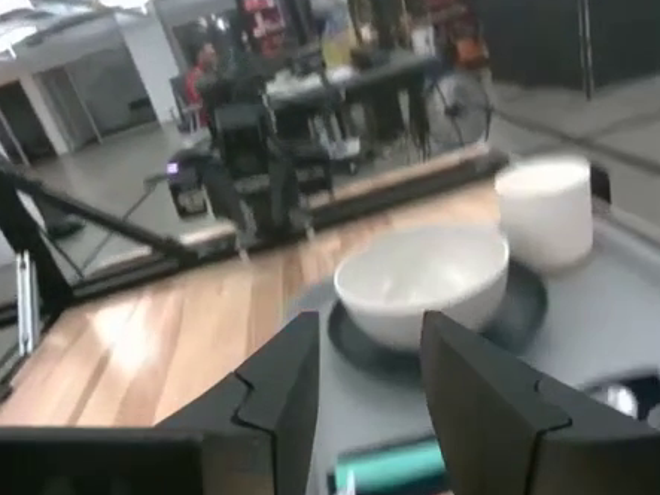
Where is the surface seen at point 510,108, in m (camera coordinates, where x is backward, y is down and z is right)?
(-4.303, -1.240, 1.600)

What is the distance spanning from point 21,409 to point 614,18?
14.494 ft

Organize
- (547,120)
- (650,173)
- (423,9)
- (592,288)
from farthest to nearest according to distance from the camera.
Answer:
(423,9)
(547,120)
(650,173)
(592,288)

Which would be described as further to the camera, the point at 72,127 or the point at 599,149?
the point at 72,127

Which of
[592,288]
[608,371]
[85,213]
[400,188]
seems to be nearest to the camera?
[608,371]

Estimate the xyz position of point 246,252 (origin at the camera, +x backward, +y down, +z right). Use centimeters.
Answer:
(-74.6, 0.8, -12.9)

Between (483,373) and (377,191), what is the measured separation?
74.9 centimetres

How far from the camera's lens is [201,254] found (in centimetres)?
76.2

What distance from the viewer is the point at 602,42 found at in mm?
3728

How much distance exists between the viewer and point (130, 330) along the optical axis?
2.108 ft

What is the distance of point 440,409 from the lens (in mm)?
92

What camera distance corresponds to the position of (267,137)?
1.804ft

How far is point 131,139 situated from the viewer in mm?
4108

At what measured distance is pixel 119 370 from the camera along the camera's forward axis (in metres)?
0.560

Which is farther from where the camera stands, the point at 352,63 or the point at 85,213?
the point at 352,63

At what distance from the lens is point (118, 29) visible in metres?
3.719

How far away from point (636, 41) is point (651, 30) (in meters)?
0.114

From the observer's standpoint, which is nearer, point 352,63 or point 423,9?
point 352,63

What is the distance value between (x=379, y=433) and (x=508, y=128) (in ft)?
12.534

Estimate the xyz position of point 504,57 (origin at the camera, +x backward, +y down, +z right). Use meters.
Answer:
(-4.536, -1.786, 1.634)

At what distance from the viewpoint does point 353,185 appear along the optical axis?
0.875 metres

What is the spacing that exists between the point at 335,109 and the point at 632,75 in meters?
3.717

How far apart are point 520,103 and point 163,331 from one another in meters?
4.378
